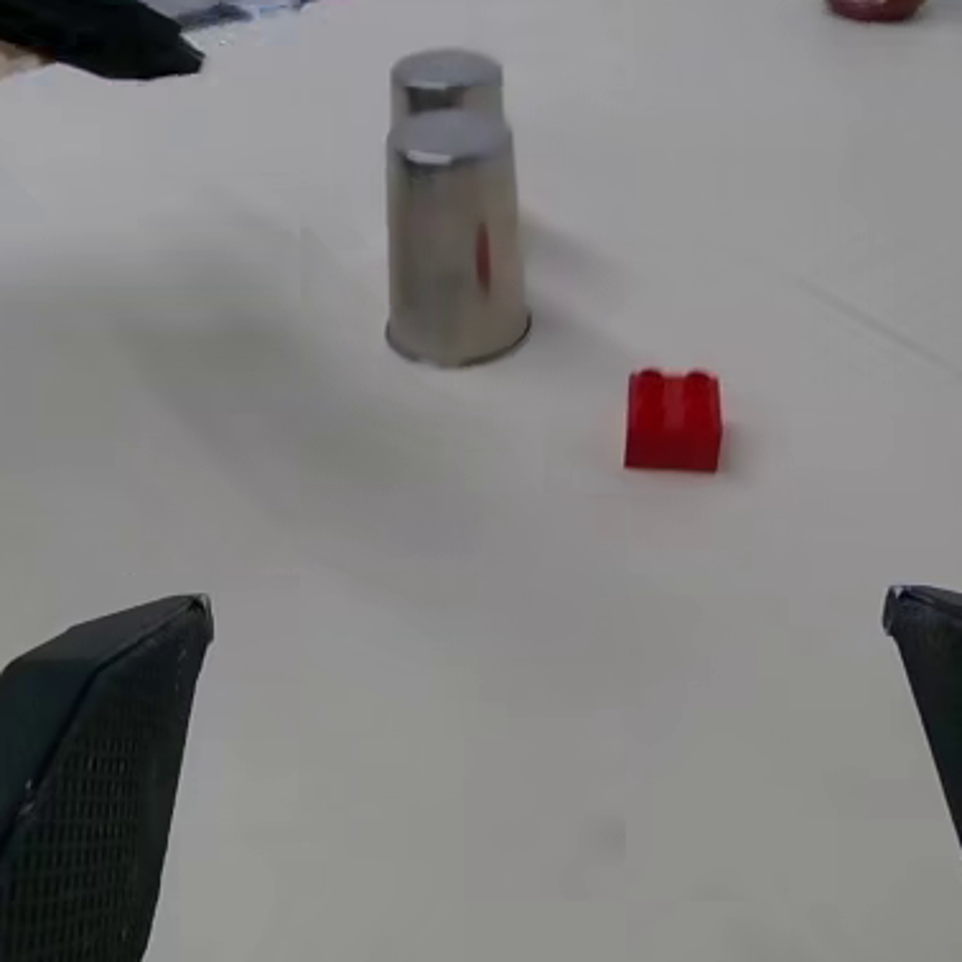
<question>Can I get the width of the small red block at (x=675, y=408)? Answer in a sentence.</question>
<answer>The estimated width of the small red block at (x=675, y=408) is 1.1 in.</answer>
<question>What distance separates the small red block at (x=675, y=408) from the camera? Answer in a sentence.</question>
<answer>The z-distance from the camera to the small red block at (x=675, y=408) is 12.8 in.</answer>
